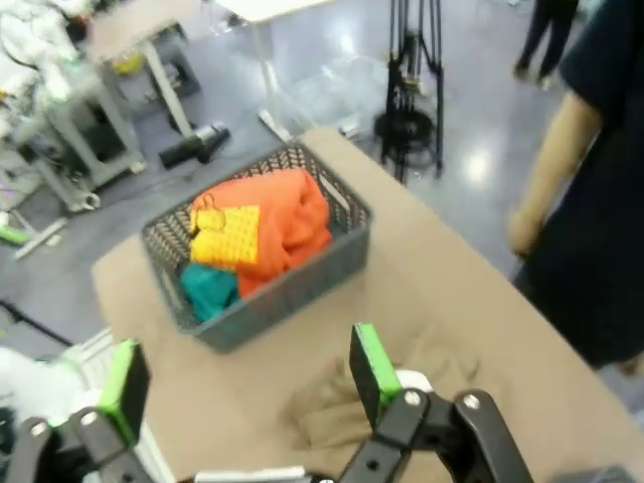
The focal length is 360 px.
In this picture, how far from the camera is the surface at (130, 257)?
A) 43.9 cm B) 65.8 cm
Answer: B) 65.8 cm
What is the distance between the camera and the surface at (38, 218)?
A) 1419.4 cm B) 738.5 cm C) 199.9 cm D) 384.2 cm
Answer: C) 199.9 cm
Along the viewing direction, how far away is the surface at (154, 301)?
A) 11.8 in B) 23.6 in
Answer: B) 23.6 in
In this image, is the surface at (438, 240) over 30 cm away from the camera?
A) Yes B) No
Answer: A) Yes
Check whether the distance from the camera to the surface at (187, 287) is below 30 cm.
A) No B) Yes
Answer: A) No
